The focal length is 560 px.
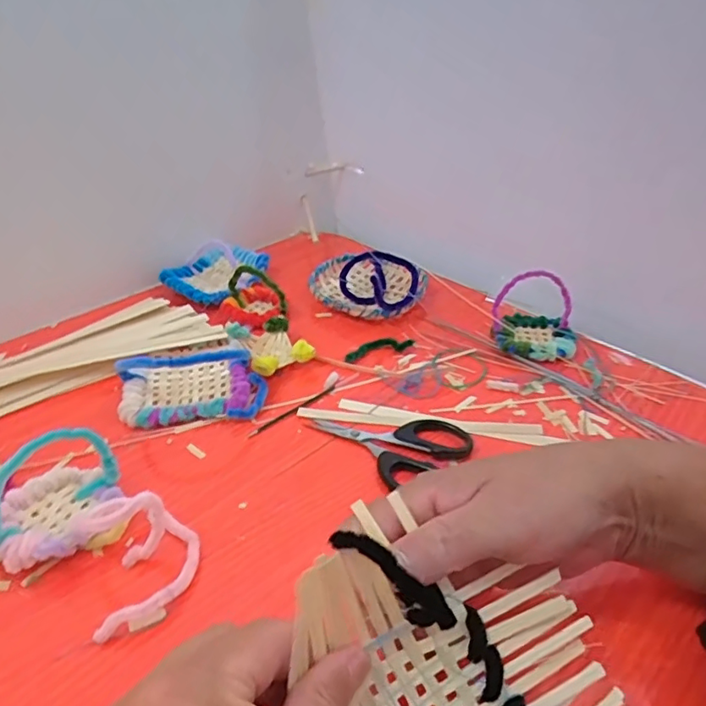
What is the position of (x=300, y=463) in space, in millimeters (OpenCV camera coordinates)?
(-34, 73, 372)

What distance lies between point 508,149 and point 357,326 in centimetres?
23.0

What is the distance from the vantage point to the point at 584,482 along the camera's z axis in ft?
0.764

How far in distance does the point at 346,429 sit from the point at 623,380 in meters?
0.226

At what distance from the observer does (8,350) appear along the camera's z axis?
0.483 meters

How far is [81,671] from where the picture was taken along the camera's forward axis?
0.265 m

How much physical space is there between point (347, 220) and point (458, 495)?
518mm

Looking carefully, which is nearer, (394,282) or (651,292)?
(651,292)

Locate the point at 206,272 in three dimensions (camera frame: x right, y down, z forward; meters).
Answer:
(-0.154, -0.085, 0.593)

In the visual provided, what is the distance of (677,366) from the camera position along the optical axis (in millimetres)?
438

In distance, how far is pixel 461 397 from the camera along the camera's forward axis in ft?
1.406

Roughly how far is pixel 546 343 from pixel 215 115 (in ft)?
1.494

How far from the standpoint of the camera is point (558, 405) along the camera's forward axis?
1.380ft

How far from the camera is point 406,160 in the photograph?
643mm

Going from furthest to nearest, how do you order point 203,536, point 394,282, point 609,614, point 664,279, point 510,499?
1. point 394,282
2. point 664,279
3. point 203,536
4. point 609,614
5. point 510,499

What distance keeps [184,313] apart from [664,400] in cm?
41.0

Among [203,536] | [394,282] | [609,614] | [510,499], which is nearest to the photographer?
[510,499]

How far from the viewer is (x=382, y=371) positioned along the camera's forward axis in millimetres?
448

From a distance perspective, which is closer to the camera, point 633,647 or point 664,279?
point 633,647

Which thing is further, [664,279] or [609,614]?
[664,279]

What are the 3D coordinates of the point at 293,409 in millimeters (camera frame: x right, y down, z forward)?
(-44, 42, 418)

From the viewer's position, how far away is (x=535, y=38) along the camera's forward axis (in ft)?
1.030

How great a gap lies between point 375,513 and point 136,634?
14.1 centimetres
